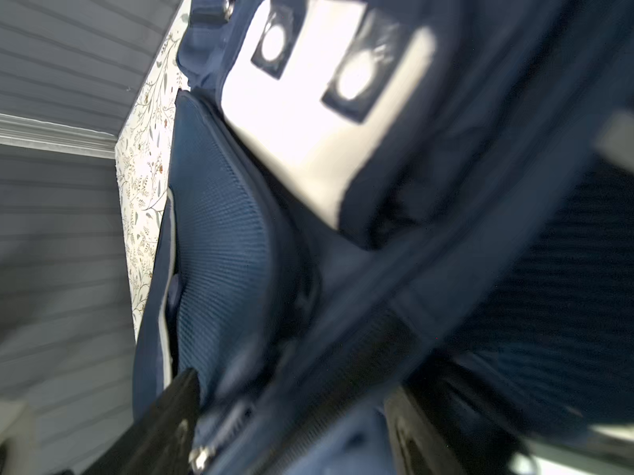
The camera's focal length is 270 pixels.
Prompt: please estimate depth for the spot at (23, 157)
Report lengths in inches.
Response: about 21.6 inches

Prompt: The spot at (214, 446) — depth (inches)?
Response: about 4.0 inches

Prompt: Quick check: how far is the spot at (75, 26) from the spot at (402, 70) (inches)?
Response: about 23.6 inches

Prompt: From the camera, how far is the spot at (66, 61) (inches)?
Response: about 17.6 inches

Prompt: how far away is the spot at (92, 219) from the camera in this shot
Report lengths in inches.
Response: about 24.4 inches

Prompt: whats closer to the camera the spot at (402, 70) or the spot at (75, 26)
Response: the spot at (402, 70)

